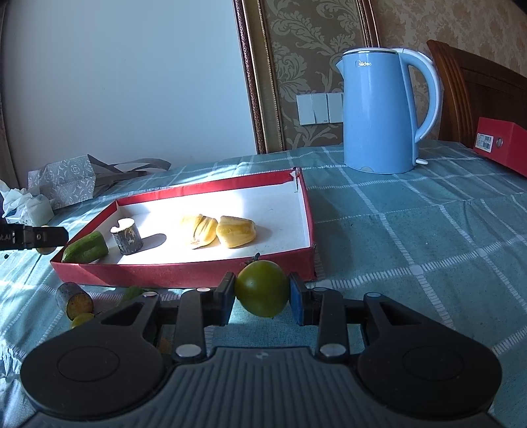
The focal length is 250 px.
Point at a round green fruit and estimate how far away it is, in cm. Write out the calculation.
Position in the image: (262, 287)
Edge pixels: (239, 272), (286, 304)
Size in pixels = sqrt((286 - 239)^2 + (304 - 272)^2) = 57 px
Real size: about 3.0 cm
Depth = focal length * real size / size in pixels = 250 * 3.0 / 57 = 13.2 cm
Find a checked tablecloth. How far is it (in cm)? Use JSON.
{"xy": [411, 250], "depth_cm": 21.0}
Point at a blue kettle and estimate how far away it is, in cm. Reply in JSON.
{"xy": [379, 111], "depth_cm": 36.4}
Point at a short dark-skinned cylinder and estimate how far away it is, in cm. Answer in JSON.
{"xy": [127, 236], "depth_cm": 26.4}
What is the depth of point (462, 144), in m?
0.545
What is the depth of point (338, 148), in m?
0.569
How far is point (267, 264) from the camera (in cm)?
12.9
